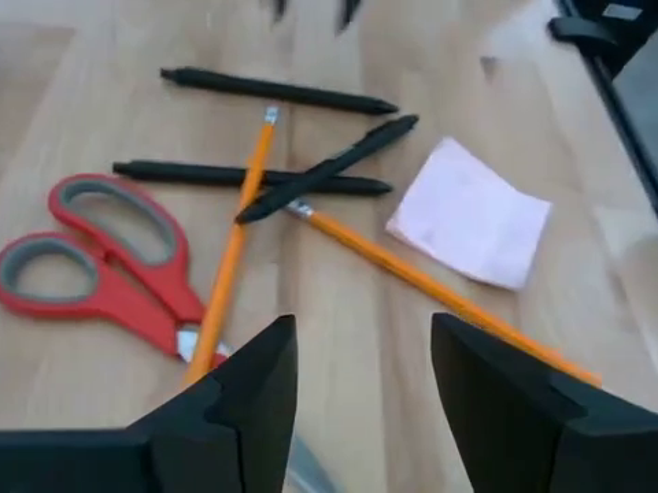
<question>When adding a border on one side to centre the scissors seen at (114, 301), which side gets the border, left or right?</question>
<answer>left</answer>
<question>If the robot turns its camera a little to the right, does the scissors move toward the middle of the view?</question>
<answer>no</answer>
